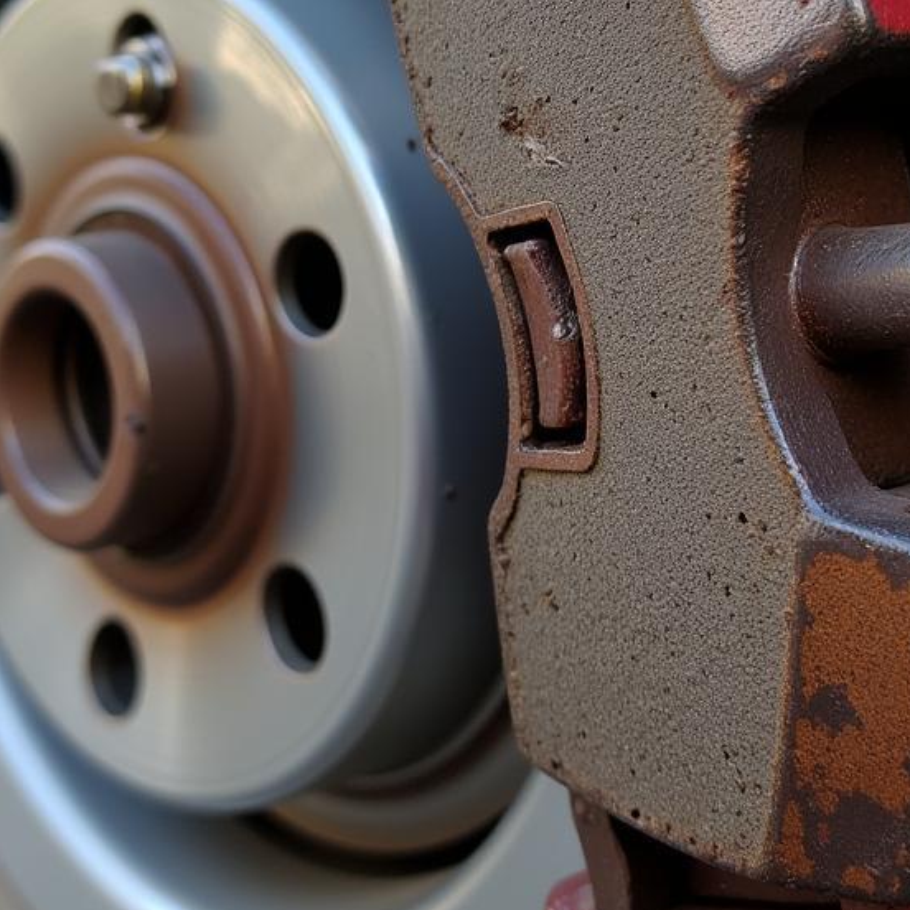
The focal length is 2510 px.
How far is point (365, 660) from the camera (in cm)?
38.9
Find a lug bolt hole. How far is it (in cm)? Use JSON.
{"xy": [309, 282], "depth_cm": 42.0}
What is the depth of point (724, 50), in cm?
30.0
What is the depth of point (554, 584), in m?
0.333
